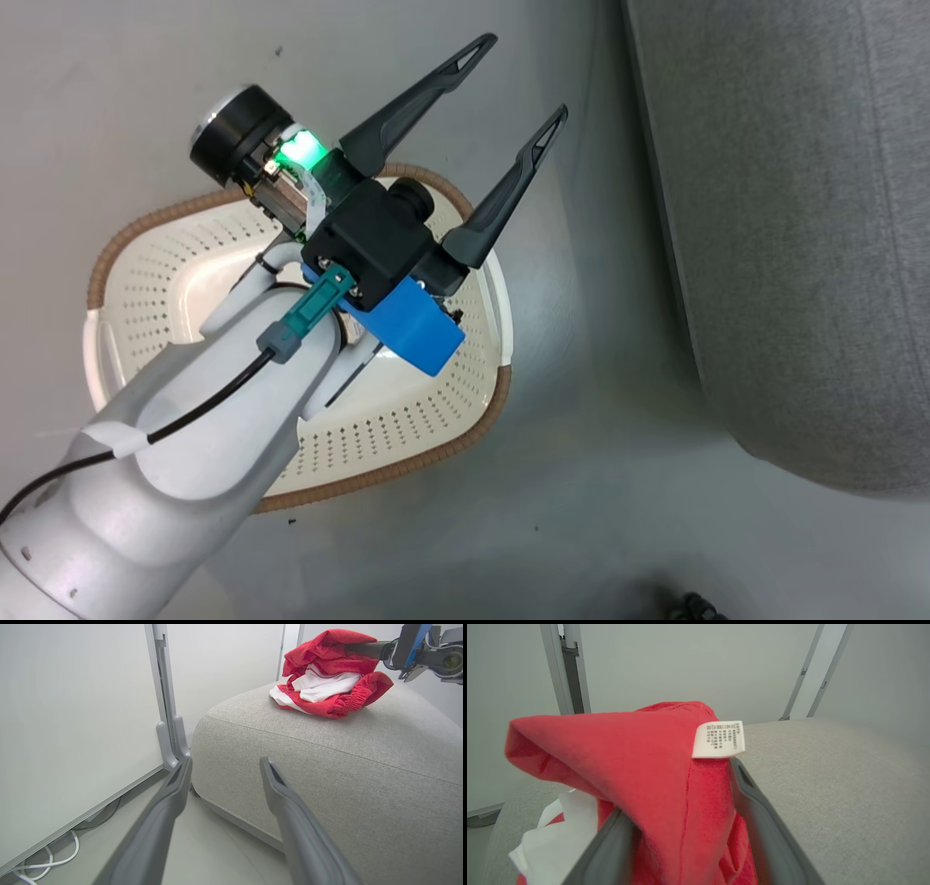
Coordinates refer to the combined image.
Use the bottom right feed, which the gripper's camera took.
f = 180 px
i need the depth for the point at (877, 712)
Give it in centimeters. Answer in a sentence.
In this image, the depth of the point at (877, 712) is roughly 60.4 cm.

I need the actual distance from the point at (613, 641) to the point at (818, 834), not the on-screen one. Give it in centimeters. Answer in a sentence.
The point at (818, 834) lies at a distance from the point at (613, 641) of about 57.4 cm.

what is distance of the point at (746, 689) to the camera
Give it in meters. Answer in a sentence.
The point at (746, 689) sits 0.804 m from the camera.

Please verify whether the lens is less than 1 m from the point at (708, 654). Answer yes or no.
Yes.

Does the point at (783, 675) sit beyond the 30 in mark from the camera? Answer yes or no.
Yes.

